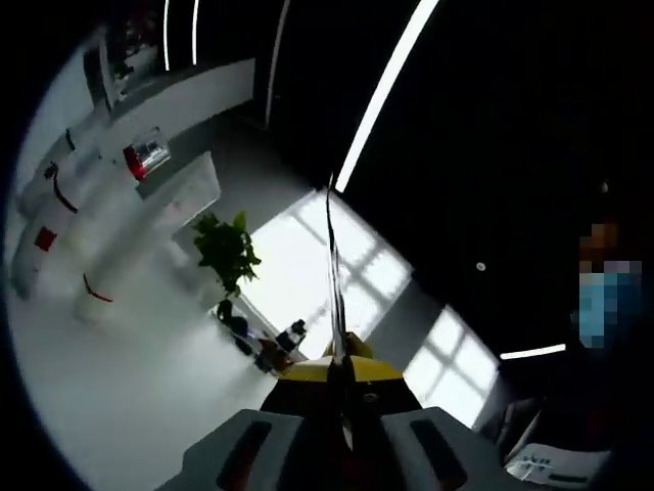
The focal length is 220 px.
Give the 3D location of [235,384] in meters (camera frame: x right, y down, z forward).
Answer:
(-0.207, 0.256, 0.351)

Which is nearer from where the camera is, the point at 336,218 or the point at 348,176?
the point at 348,176

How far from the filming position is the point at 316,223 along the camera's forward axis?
2716mm

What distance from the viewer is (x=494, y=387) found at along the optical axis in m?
2.29

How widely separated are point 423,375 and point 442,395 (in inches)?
17.83

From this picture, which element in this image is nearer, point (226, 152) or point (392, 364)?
point (392, 364)

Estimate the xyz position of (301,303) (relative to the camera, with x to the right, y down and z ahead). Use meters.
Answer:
(-0.387, 0.491, 2.306)

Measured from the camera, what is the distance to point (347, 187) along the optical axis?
2574 mm

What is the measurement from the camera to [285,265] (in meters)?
2.41

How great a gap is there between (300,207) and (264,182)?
61.5cm

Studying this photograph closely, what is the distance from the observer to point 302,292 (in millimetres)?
2358

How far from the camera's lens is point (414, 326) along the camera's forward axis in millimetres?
2449

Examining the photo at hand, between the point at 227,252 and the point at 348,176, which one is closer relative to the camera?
the point at 227,252

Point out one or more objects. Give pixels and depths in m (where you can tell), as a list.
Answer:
- leafy potted plant [227, 251]: 0.810 m
- white worktop [123, 389]
- thin flat sachet [333, 276]

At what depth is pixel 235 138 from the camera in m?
2.75

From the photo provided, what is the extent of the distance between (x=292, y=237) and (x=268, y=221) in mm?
362

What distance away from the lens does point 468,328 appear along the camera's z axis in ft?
8.57

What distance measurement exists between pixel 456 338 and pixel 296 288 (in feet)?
7.26
